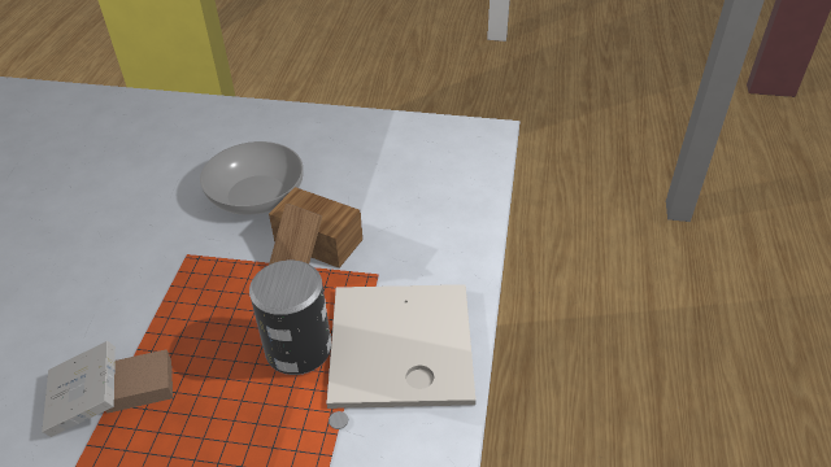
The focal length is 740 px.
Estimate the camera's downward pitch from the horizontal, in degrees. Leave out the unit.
44
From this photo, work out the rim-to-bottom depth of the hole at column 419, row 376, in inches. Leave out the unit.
0.3
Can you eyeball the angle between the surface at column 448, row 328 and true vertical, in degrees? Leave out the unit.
90
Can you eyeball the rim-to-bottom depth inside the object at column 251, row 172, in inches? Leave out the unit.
1.5
